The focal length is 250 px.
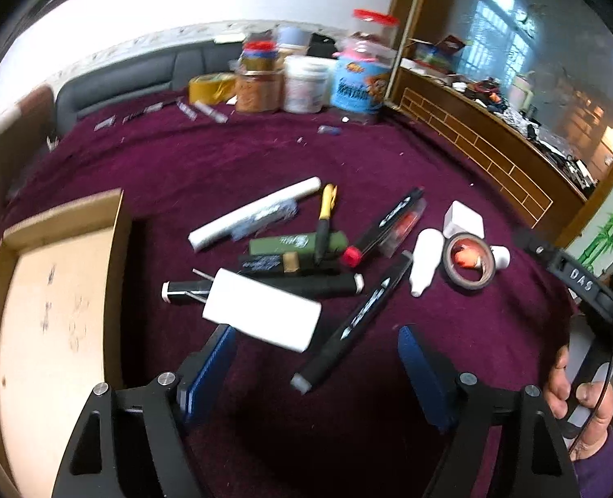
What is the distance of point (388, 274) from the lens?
0.609ft

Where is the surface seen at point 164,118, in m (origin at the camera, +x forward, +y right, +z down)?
(0.357, -0.259, -0.239)

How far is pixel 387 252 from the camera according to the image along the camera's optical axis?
8.35 inches

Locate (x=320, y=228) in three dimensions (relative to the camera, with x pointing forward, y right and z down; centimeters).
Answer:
(19.8, 1.1, -1.7)

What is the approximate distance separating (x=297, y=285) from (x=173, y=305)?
0.295 feet

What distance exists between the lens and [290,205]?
22.6 centimetres

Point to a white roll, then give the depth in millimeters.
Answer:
(259,208), 214 millimeters

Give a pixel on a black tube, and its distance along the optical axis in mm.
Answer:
[314, 286], 170 mm

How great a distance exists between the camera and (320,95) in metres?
0.392

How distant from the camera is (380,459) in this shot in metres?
0.107

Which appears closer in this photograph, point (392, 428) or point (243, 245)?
point (392, 428)

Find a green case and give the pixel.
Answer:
[297,244]

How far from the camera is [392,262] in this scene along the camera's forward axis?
21.1 cm

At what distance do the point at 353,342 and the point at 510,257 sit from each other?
261mm

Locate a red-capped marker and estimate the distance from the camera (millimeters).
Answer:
[383, 230], 197 millimeters

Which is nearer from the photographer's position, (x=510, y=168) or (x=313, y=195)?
(x=313, y=195)

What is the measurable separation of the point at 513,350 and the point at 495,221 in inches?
8.26

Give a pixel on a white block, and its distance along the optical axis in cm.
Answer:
[261, 309], 12.0 cm

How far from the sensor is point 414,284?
7.38 inches

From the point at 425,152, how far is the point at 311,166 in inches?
9.10

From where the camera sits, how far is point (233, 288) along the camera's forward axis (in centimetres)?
12.6

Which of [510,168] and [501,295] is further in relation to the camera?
[510,168]

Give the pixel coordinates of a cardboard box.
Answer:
[49, 312]
